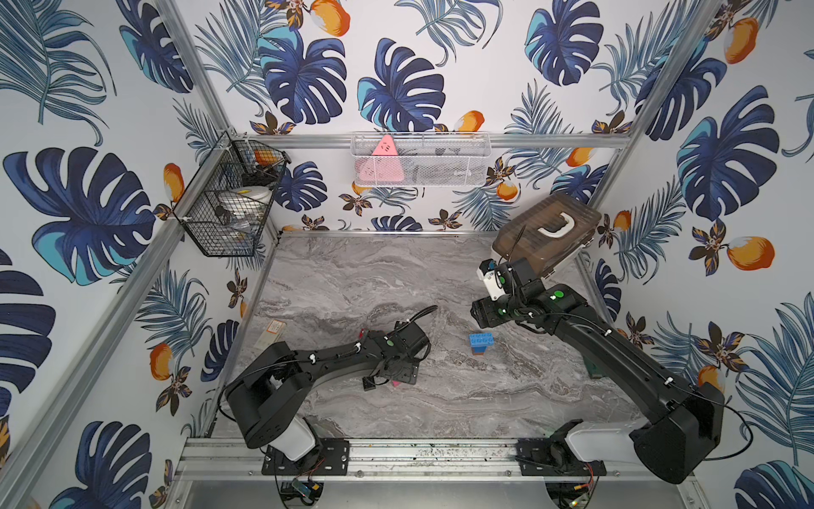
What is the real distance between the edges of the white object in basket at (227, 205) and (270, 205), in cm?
11.0
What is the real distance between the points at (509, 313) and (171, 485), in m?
0.863
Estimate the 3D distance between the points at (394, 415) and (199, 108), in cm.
96.0
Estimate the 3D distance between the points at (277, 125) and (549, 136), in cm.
81.7
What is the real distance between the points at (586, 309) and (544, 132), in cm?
64.9
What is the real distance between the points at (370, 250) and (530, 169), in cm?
62.6
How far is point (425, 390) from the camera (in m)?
0.867
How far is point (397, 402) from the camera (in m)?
0.847
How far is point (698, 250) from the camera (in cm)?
72.9
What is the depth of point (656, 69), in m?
0.819
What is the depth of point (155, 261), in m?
0.636
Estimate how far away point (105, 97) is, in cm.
57.6
